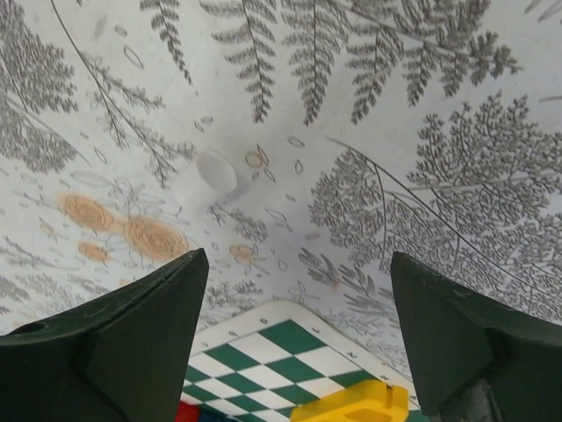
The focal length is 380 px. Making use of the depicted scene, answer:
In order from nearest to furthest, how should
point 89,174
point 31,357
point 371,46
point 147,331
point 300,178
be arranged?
point 31,357
point 147,331
point 371,46
point 300,178
point 89,174

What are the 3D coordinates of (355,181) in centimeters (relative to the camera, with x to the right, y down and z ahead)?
(3.1, -1.2, 15.6)

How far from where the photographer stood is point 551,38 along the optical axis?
4.07 inches

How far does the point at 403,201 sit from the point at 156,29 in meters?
0.114

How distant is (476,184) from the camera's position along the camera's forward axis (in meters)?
0.143

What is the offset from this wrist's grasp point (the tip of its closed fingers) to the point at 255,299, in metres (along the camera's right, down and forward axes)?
(-0.022, 0.035, 0.090)

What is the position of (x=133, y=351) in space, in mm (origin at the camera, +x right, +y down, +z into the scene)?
(-34, 32, 88)

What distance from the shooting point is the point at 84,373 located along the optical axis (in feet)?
0.228

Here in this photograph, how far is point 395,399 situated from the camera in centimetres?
27.0

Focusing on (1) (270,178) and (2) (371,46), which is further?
(1) (270,178)

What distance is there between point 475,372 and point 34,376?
0.080 metres

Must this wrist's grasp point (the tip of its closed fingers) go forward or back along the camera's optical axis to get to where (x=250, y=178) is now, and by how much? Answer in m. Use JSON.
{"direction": "forward", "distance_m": 0.021}

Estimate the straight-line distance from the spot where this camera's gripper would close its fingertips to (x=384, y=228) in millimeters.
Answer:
48

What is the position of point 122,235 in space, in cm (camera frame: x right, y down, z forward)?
(-9.2, 1.4, 22.5)

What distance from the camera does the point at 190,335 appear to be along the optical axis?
0.425 feet

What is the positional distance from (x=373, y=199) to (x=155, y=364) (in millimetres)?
105

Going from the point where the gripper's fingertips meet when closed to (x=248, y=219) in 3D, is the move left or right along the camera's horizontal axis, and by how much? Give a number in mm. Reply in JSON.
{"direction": "left", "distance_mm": 22}

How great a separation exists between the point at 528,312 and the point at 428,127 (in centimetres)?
12.4

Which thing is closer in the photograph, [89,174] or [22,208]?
[89,174]

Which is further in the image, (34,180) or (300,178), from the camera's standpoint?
(34,180)

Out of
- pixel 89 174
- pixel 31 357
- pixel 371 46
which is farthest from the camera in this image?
pixel 89 174

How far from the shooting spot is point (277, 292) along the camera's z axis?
22.8cm

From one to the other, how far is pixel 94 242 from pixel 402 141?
0.635 ft

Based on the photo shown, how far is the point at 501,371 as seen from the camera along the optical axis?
0.215ft

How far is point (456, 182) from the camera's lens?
0.473 feet

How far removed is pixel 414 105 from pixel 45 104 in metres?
0.154

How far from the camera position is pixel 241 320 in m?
0.260
